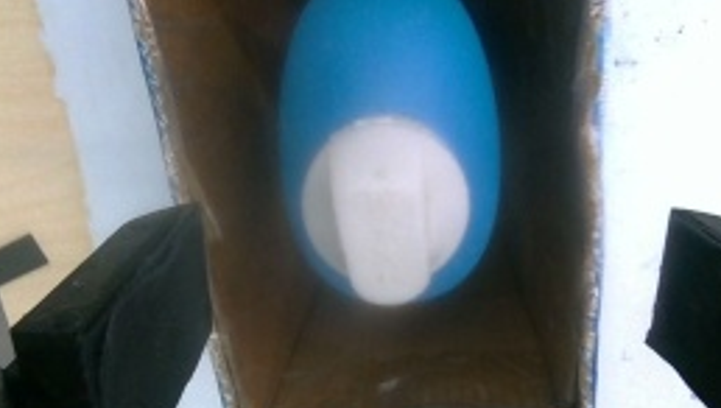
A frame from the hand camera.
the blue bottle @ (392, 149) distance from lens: 0.111 meters
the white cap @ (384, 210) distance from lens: 0.111 meters
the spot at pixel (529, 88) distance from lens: 0.183 meters
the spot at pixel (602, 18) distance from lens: 0.128 meters
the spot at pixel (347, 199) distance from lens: 0.112 meters
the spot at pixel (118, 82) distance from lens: 0.317 meters
